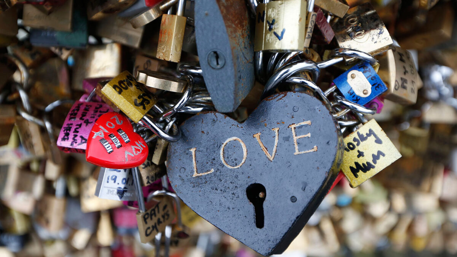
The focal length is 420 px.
- How far into the scene is the blue padlock at x=360, y=83, counting from the camera?
- 29.7 centimetres
- What's the actual width across the grey rectangular padlock at x=115, y=184?
- 3.1 centimetres
- Hey, how wide's the red heart-shaped padlock at x=115, y=143?
- 4.2 centimetres
